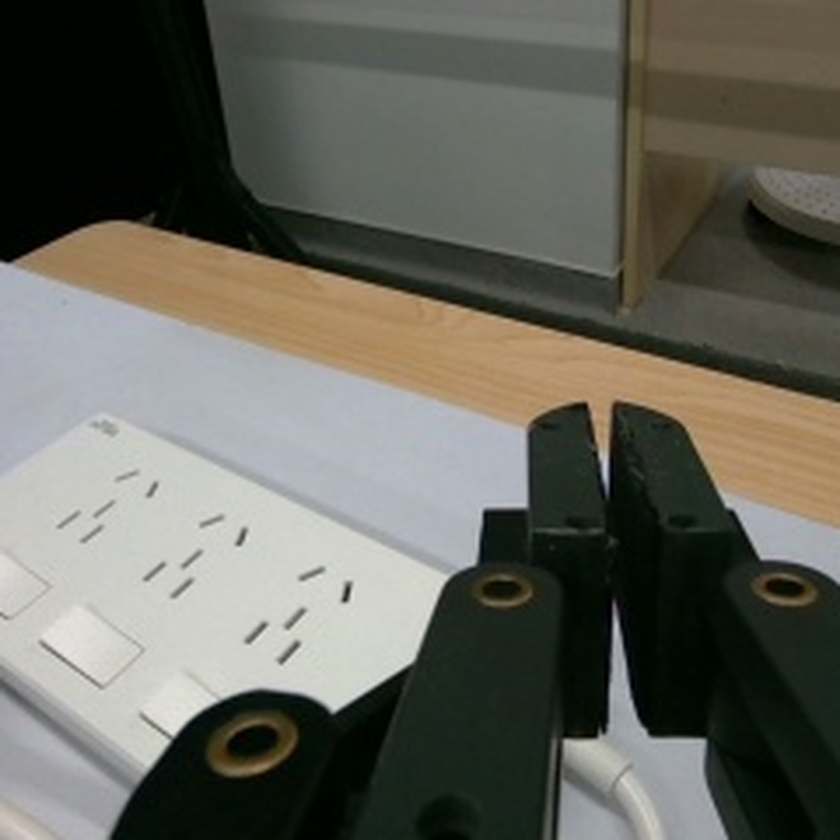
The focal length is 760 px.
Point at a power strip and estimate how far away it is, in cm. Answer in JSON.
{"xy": [152, 589], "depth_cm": 22.4}
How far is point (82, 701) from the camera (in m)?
0.198
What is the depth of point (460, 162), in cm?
146.8
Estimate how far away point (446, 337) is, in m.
0.400
